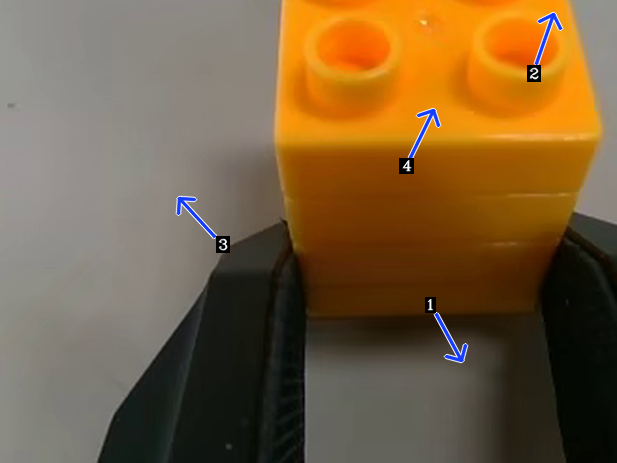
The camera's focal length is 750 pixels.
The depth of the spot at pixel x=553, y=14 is three inches.
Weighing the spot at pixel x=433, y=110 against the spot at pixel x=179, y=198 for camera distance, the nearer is the spot at pixel x=433, y=110.
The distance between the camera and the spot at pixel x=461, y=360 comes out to three inches.
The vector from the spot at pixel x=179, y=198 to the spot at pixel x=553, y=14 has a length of two inches.
